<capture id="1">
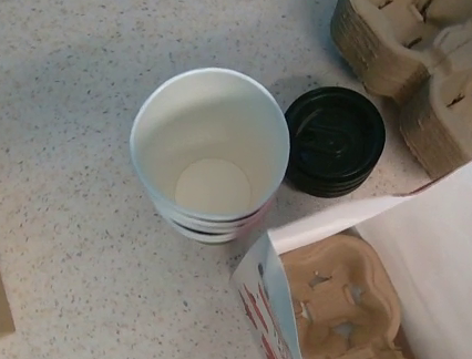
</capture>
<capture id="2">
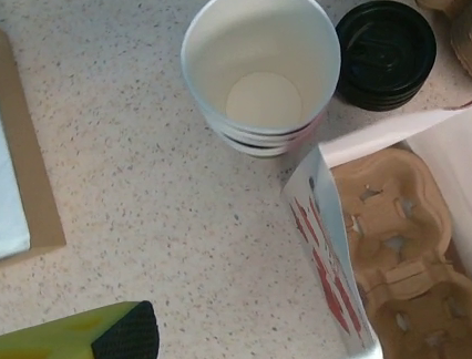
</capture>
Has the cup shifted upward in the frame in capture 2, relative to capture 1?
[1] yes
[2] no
1
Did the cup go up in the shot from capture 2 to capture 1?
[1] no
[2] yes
1
